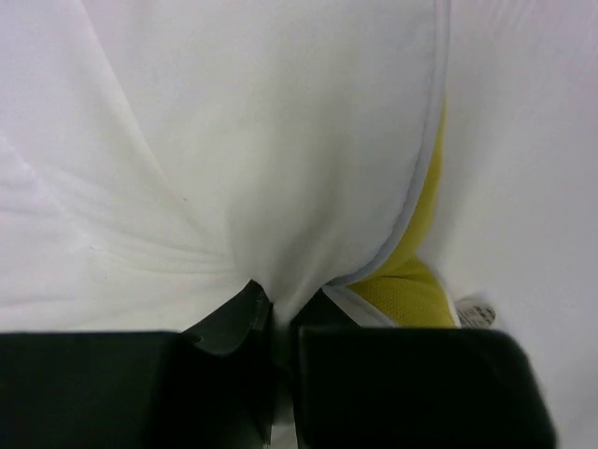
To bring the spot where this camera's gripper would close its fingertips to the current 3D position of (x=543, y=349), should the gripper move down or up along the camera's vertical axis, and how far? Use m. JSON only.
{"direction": "down", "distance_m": 0.048}

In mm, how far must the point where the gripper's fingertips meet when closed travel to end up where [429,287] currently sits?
74

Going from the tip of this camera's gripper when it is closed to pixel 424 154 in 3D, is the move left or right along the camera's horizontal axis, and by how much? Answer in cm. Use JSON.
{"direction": "right", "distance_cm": 5.6}

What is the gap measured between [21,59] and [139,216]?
0.09m

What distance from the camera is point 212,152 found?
16.2cm

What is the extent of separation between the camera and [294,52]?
0.15 meters

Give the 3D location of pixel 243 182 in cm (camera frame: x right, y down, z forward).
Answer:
(-2.5, -2.0, 15.5)

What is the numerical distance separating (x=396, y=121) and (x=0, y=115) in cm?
19.5

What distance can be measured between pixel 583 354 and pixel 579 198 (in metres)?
0.09

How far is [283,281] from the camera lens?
119 mm

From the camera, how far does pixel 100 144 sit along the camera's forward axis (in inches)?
7.04

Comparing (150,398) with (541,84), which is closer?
(150,398)

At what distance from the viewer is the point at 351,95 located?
0.478 feet

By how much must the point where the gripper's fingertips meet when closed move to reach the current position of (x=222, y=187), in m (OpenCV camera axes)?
(-0.029, -0.035, 0.011)

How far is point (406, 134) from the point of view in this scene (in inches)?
5.73

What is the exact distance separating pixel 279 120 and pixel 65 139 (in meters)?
0.11

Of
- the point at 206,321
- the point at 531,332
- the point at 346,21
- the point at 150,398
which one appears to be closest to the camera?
the point at 150,398

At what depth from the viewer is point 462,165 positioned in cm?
16.1

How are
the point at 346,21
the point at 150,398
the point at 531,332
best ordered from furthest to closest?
the point at 531,332
the point at 346,21
the point at 150,398

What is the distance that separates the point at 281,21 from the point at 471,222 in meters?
0.12

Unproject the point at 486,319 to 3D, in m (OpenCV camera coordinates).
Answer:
(0.098, 0.048, 0.192)

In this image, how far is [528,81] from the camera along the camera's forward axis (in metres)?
0.14

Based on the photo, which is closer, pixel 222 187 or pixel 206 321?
pixel 206 321

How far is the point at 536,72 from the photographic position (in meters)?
0.14

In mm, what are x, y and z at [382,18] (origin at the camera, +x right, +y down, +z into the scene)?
(31, -79, 136)

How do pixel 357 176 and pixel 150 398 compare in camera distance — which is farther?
pixel 357 176

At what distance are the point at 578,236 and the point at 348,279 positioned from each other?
0.11 m
